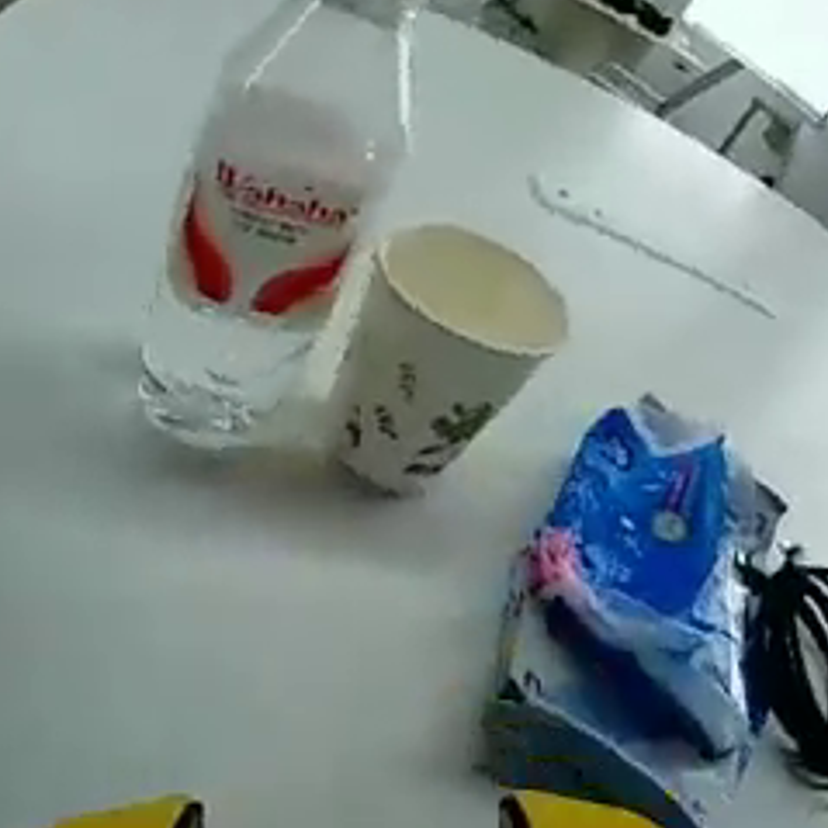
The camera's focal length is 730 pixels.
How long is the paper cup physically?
9.6 cm

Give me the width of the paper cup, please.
5.5 cm

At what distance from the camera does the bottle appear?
16.4 cm

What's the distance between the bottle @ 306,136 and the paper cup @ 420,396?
9.2 cm

